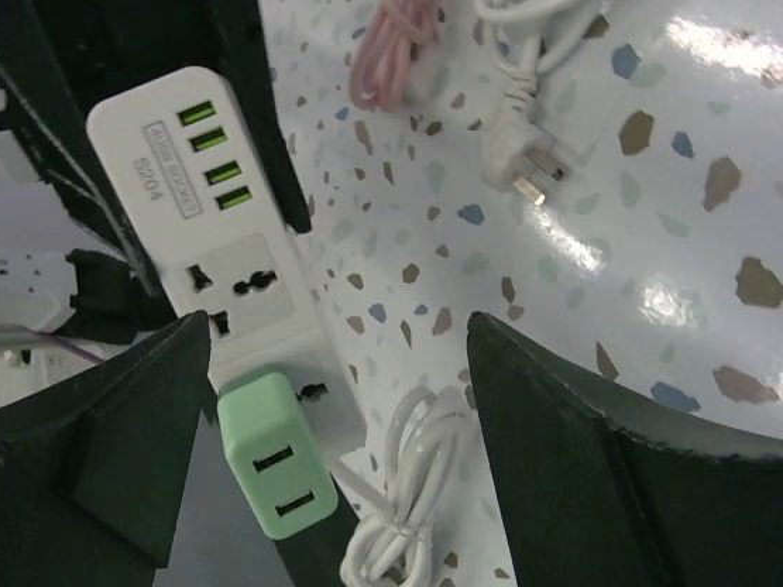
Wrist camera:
* **sideways move to the white power strip at pixel column 172, row 143:** Left: 5.7 cm.
